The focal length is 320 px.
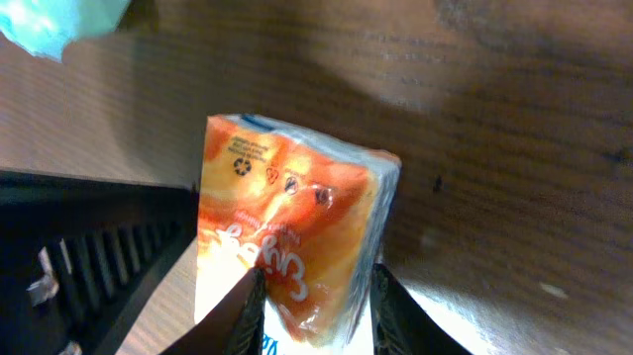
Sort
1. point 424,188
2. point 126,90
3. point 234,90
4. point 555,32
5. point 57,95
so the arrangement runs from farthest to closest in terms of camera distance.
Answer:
point 57,95
point 126,90
point 234,90
point 424,188
point 555,32

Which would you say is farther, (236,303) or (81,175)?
(81,175)

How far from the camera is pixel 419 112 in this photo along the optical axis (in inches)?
3.54

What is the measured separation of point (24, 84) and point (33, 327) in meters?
0.175

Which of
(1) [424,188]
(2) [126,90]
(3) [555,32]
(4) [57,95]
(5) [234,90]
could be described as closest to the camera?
(3) [555,32]

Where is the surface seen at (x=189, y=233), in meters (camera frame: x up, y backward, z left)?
(-0.022, -0.125, 0.050)

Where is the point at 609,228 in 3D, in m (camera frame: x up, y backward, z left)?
(-0.012, -0.076, -0.070)

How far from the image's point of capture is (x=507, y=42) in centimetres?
7.8

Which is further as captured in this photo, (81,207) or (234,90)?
(234,90)

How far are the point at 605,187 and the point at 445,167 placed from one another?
0.116 ft

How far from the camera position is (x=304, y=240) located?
0.263 feet

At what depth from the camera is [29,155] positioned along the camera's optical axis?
0.644 feet

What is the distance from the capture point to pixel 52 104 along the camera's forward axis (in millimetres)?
173

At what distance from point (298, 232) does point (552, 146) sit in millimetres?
65

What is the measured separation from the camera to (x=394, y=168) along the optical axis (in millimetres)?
89

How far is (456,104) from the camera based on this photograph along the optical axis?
8.5 cm

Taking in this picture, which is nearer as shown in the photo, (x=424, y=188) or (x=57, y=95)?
(x=424, y=188)

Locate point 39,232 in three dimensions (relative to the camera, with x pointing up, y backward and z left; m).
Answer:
(-0.012, -0.070, 0.061)

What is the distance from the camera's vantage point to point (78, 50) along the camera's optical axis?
0.502ft

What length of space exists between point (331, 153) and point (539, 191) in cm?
5.4

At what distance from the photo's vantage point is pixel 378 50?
91mm

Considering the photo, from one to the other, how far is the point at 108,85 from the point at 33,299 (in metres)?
0.110
